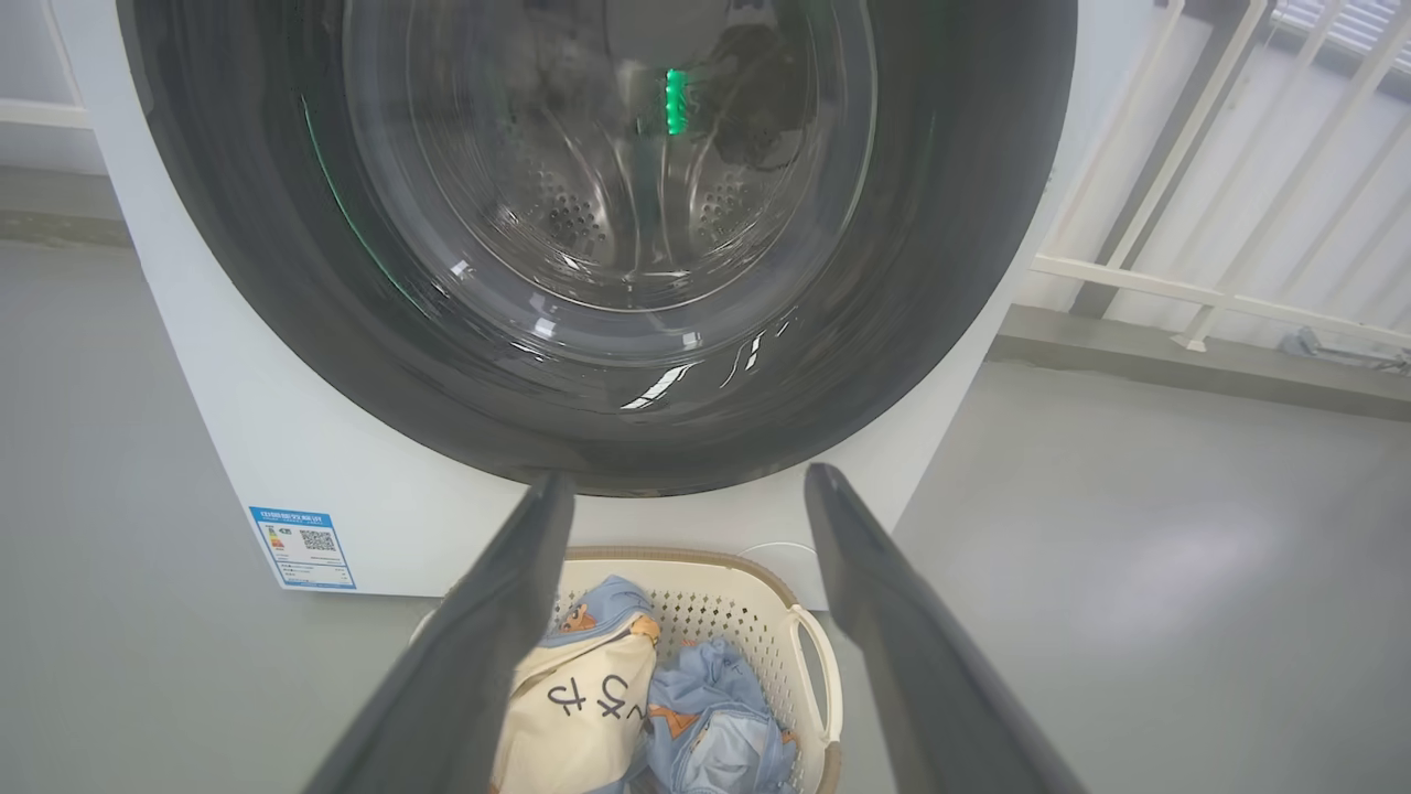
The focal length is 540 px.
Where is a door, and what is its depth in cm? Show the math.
Position in the image: (971, 221)
Edge pixels: (211, 248), (1016, 248)
Apparent size = 1016 − 211 = 805 px
Physical size ≈ 47.2 cm
Distance = focal length × physical size / apparent size = 540 × 47.2 / 805 = 31.7 cm
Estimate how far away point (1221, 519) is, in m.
0.946
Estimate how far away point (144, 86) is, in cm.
25.6
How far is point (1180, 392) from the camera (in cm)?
139.5
